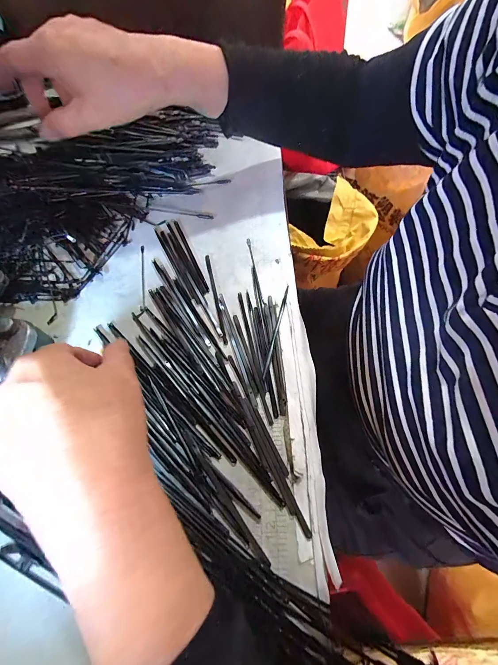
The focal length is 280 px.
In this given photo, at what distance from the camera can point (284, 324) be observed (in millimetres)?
253

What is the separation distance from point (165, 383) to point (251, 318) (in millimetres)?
93

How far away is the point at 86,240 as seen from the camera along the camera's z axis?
0.294 m

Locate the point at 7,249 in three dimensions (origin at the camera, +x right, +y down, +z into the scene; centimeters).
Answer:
(-23.5, -8.0, 27.5)

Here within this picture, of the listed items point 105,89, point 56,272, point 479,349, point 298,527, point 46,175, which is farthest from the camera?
point 46,175

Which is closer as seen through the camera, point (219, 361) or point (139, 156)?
point (219, 361)

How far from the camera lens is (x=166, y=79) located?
234 millimetres

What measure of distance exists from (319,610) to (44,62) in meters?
0.421

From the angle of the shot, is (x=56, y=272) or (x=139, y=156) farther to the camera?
(x=139, y=156)

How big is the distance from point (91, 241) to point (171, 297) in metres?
0.111

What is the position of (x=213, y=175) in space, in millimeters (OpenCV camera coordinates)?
(-43, -190, 344)

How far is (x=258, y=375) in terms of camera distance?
23.4 centimetres

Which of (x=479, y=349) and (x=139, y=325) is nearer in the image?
(x=479, y=349)

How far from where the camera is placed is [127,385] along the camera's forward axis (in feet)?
0.538

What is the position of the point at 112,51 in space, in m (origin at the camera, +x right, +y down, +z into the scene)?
(-0.105, -0.215, 0.217)

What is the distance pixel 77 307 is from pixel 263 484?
0.728 ft

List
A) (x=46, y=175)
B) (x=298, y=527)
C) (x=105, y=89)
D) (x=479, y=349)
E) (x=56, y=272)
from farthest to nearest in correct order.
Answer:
(x=46, y=175) > (x=56, y=272) > (x=105, y=89) > (x=298, y=527) > (x=479, y=349)

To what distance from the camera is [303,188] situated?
2.425 feet

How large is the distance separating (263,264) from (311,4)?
0.720 meters

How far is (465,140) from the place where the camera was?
0.635 feet

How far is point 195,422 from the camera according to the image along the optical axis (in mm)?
217

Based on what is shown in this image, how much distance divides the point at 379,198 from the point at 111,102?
2.587 ft

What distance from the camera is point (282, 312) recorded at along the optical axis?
0.259 meters
